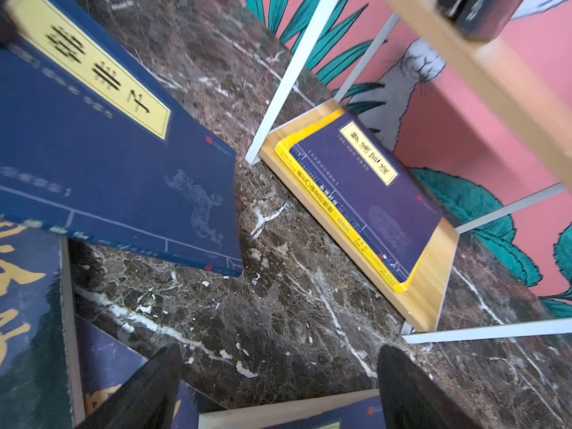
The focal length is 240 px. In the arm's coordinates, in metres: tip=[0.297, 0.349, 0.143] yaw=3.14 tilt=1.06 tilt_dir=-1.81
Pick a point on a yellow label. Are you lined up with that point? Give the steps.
Yellow label: pixel (50, 31)
Where the gripper would land if it went straight down: (213, 371)
Error right in the picture ≈ -0.130 m
Error up in the picture ≈ 0.149 m
Picture right, in the arm's axes = (cos(yaw), sin(yaw)) = (cos(3.14), sin(3.14)) = (-1.000, 0.002)
Picture up, in the arm's axes = (-sin(yaw), cos(yaw)) = (-0.002, -1.000)
Move = error right × picture right + error up × picture up = -0.130 × (-1.000, 0.002) + 0.149 × (-0.002, -1.000) = (0.130, -0.149) m
Target = tip + move = (0.297, 0.349) + (0.130, -0.149) = (0.427, 0.200) m
Distance to move = √(0.130² + (-0.149)²) = 0.198 m
Lined up (within 0.02 m)? 0.198 ≥ 0.02, so no
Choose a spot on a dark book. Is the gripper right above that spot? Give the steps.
Dark book: pixel (7, 381)
Where the gripper would land if it went straight down: (213, 371)
Error right in the picture ≈ -0.119 m
Error up in the picture ≈ -0.005 m
Picture right, in the arm's axes = (cos(yaw), sin(yaw)) = (cos(3.14), sin(3.14)) = (-1.000, 0.002)
Picture up, in the arm's axes = (-sin(yaw), cos(yaw)) = (-0.002, -1.000)
Move = error right × picture right + error up × picture up = -0.119 × (-1.000, 0.002) + (-0.005) × (-0.002, -1.000) = (0.119, 0.005) m
Target = tip + move = (0.297, 0.349) + (0.119, 0.005) = (0.416, 0.354) m
Distance to move = √(0.119² + 0.005²) = 0.119 m
Lined up (within 0.02 m)? 0.119 ≥ 0.02, so no
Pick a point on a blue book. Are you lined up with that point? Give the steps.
Blue book: pixel (110, 362)
Where the gripper would land if it went straight down: (213, 371)
Error right in the picture ≈ -0.074 m
Error up in the picture ≈ 0.005 m
Picture right, in the arm's axes = (cos(yaw), sin(yaw)) = (cos(3.14), sin(3.14)) = (-1.000, 0.002)
Picture up, in the arm's axes = (-sin(yaw), cos(yaw)) = (-0.002, -1.000)
Move = error right × picture right + error up × picture up = -0.074 × (-1.000, 0.002) + 0.005 × (-0.002, -1.000) = (0.074, -0.005) m
Target = tip + move = (0.297, 0.349) + (0.074, -0.005) = (0.371, 0.344) m
Distance to move = √(0.074² + (-0.005)²) = 0.074 m
Lined up (within 0.02 m)? 0.074 ≥ 0.02, so no
